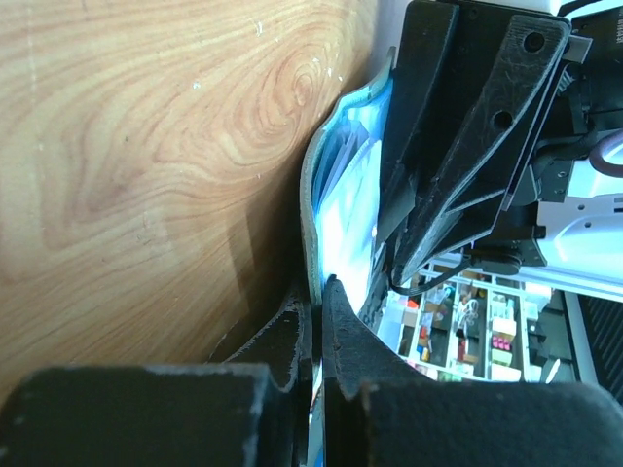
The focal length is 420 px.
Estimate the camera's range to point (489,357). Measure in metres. Roughly 4.430 metres.
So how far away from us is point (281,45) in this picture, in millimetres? Roughly 110 millimetres.
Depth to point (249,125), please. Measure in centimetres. Roughly 10.2 centimetres.
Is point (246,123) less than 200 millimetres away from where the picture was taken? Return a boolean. True
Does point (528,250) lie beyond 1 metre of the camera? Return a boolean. False
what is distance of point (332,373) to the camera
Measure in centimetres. Roughly 7.2 centimetres.
